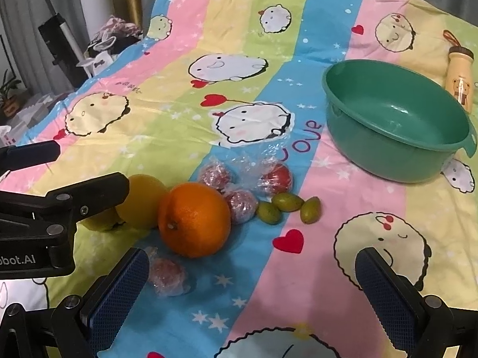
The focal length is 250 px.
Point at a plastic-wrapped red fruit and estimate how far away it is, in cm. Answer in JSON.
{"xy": [242, 203], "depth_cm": 21.8}
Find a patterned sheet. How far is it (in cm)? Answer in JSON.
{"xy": [275, 336], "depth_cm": 15.6}
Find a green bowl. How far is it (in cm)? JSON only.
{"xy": [390, 118], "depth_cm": 33.1}
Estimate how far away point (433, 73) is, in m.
0.40
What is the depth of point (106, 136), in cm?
33.2
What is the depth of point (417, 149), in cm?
19.3
